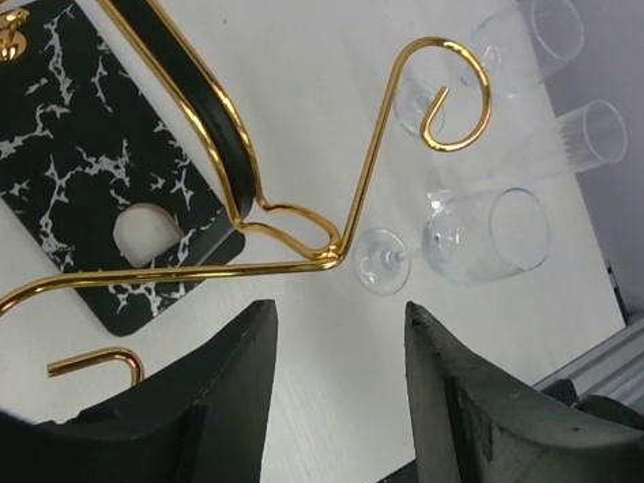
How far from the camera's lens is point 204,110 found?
0.684 feet

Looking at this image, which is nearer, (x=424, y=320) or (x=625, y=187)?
(x=424, y=320)

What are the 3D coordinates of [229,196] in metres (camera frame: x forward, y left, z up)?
(0.229, 0.039, 0.019)

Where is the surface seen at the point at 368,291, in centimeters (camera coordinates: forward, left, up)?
(54.7, -4.8, -5.2)

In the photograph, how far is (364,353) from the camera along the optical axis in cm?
53.3

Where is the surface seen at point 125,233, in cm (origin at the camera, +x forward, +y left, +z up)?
(43.9, 16.0, 0.6)

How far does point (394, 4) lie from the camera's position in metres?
0.62

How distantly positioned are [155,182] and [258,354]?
1.190 feet

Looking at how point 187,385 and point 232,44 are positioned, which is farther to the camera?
point 232,44

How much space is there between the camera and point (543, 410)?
7.5cm

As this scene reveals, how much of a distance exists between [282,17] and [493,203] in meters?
0.32

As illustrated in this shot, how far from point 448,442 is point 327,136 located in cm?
49.1

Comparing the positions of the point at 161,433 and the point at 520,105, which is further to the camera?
the point at 520,105

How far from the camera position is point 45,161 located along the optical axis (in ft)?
1.38

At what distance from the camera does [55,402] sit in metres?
0.41

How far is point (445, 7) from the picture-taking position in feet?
2.17

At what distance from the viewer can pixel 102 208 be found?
431 mm

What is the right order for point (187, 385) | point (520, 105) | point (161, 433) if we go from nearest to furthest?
point (161, 433)
point (187, 385)
point (520, 105)

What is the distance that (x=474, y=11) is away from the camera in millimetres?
683

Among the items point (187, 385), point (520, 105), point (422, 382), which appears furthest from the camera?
point (520, 105)

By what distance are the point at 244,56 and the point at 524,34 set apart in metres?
0.26

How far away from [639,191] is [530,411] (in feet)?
2.53

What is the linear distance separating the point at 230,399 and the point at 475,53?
47.5 cm
